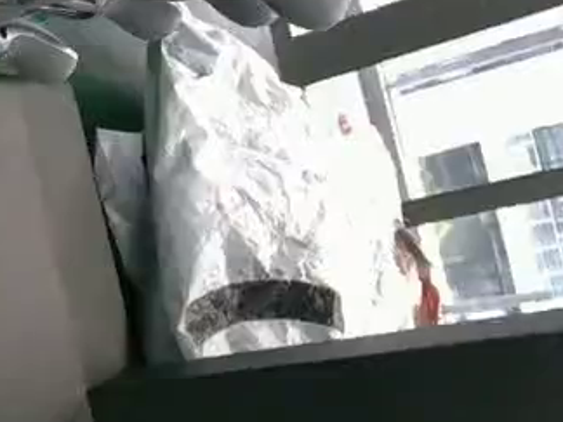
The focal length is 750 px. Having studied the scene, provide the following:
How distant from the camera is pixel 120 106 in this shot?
0.426 metres

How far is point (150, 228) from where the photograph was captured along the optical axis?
0.401m

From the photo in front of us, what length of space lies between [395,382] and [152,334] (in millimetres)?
153

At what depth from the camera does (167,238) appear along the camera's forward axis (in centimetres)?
37.4

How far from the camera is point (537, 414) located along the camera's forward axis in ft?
0.804

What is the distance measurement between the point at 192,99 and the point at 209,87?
0.020 meters

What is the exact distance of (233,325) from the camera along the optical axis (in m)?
0.373

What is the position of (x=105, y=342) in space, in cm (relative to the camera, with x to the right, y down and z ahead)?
(-8.1, 6.1, 33.5)

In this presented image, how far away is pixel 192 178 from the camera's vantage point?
1.274 ft

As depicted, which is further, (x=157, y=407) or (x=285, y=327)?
(x=285, y=327)

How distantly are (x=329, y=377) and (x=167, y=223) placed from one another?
5.54 inches

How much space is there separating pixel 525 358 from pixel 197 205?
0.616 feet

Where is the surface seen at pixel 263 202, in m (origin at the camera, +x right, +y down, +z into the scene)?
(-0.011, -0.005, 0.410)

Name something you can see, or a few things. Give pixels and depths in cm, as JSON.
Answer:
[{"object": "bagged parcel", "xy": [258, 212], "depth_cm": 40.3}]

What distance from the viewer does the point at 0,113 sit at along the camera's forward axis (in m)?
0.298

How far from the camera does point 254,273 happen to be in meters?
0.388
